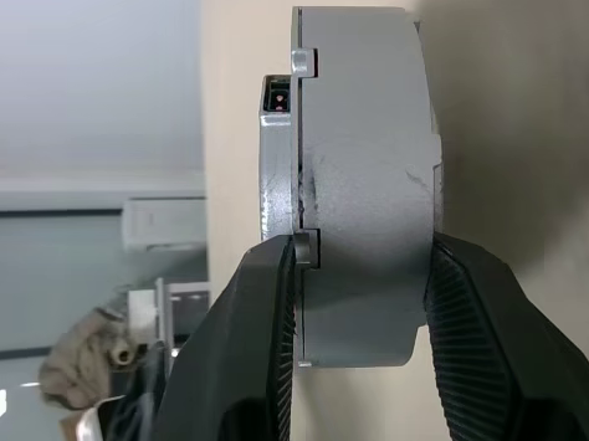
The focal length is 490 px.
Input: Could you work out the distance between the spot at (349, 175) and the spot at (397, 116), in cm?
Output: 1.5
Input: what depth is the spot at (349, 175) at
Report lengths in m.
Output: 0.088
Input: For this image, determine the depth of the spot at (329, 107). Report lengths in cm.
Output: 9.3
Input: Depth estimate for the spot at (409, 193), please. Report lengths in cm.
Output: 8.7
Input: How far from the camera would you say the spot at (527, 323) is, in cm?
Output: 6.8
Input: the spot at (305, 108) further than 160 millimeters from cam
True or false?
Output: False.
